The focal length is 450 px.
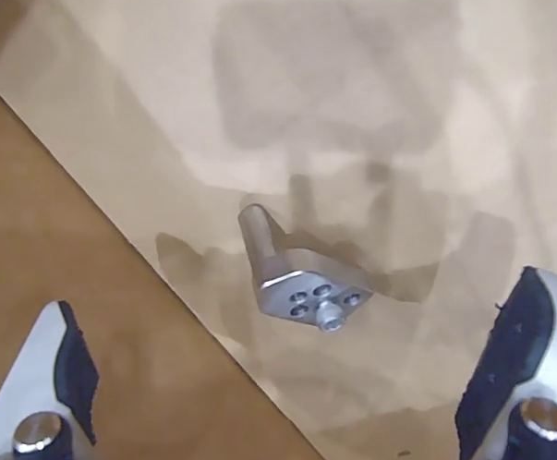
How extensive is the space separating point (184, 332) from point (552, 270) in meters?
0.141

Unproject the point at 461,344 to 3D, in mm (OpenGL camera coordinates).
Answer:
(69, -44, -162)

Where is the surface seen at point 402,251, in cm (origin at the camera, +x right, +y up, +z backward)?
(4.2, -0.8, -15.3)

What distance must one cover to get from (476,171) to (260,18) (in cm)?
8.0

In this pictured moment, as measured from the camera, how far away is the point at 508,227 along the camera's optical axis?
0.460 ft

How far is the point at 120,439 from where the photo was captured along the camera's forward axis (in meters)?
0.134

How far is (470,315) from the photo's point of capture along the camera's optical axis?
15.6cm

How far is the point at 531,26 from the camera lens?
0.118 metres

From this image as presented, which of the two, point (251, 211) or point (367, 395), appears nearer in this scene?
point (251, 211)

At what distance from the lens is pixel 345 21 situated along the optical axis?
0.130 m

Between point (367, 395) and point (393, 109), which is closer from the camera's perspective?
point (393, 109)

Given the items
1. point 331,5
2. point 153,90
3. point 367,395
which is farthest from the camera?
point 367,395

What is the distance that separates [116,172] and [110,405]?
0.084 metres

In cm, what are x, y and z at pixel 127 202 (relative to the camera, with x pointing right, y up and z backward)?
(-5.9, 1.0, -17.3)

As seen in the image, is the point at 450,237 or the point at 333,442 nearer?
the point at 450,237

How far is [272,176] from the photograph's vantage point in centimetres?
15.4

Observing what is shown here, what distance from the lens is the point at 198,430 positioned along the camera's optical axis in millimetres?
160

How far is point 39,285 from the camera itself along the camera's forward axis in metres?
0.141

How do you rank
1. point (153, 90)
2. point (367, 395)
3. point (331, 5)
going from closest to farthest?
point (331, 5), point (153, 90), point (367, 395)

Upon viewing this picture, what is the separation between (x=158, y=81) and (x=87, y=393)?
100 millimetres

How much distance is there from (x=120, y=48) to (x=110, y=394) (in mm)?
112

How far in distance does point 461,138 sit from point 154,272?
0.417 ft

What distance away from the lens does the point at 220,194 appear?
16.2cm
